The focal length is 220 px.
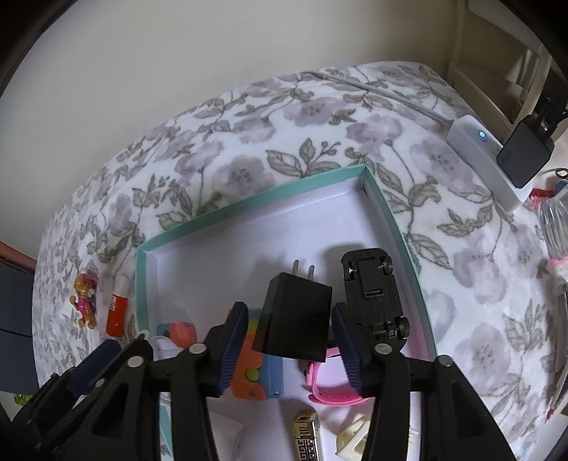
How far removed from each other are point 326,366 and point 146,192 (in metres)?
0.302

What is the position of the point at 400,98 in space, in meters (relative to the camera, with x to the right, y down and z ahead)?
(0.147, -0.199, 0.206)

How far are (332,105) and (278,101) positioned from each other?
0.250 ft

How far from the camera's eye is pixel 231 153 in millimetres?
232

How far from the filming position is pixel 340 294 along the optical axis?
15.8 cm

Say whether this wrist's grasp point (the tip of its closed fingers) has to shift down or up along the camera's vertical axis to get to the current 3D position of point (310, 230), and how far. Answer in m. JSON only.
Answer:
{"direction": "up", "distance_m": 0.052}

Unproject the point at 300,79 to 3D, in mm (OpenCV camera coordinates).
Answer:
(19, -258, 257)

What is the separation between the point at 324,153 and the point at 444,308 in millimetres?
182

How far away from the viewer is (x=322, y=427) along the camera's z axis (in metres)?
0.127

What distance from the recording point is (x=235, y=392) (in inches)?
5.15

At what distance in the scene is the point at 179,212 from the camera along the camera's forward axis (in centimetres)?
22.4

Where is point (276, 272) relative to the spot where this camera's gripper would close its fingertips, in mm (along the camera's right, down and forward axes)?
(-11, -18, 46)

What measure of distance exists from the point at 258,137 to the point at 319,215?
130 mm

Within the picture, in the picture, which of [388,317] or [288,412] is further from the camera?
[288,412]

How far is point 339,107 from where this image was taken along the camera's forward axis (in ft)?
0.722

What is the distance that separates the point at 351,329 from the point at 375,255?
0.065 metres

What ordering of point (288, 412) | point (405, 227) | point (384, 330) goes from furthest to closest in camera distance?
point (405, 227) → point (288, 412) → point (384, 330)

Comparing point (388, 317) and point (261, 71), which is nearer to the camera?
point (388, 317)

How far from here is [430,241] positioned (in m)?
0.155

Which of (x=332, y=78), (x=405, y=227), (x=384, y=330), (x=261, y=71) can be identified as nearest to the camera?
(x=384, y=330)

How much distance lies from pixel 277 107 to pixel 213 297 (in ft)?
0.797

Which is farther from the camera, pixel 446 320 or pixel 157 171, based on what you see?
pixel 157 171

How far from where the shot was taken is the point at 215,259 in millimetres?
191

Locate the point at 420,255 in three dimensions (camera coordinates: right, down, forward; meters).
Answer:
(0.108, 0.005, 0.155)

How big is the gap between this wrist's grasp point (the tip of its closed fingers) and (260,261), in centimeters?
6.3

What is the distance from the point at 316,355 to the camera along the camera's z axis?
116 mm

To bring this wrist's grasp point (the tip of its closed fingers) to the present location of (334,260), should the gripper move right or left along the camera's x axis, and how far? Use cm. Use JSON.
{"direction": "right", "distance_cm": 3.5}
